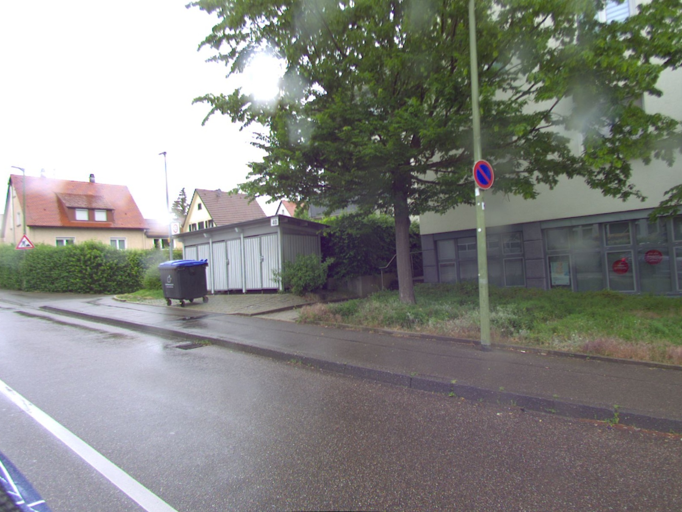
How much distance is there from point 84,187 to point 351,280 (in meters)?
41.5

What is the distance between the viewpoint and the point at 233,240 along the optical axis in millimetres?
13954

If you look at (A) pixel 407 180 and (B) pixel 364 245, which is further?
(B) pixel 364 245

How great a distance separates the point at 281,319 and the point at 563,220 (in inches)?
299

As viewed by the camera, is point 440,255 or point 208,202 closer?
point 440,255

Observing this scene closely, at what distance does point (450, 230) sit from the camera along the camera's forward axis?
12.9 m

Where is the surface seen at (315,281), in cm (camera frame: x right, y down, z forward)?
(-72, 70, 1192)

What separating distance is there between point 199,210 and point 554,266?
4990 cm

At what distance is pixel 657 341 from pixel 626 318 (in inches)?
56.3

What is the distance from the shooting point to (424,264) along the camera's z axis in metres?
13.5

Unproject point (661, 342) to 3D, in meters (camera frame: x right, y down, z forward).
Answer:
(4.21, 1.10, 5.62)

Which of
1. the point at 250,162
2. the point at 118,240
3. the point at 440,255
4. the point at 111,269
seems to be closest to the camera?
the point at 250,162

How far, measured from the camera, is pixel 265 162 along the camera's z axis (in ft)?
35.1

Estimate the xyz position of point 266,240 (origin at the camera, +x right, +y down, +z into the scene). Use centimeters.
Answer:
(-230, -45, 1302)

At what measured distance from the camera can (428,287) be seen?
11288 millimetres

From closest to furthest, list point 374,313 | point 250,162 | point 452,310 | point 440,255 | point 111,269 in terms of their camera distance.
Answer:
point 452,310 → point 374,313 → point 250,162 → point 440,255 → point 111,269

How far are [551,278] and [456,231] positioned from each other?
9.51 ft

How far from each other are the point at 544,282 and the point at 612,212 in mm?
2300

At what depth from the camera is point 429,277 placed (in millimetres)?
13400

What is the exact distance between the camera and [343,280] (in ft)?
45.5

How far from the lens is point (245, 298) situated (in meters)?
12.8

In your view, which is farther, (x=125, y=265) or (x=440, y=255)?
(x=125, y=265)

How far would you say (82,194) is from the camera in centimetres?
4325
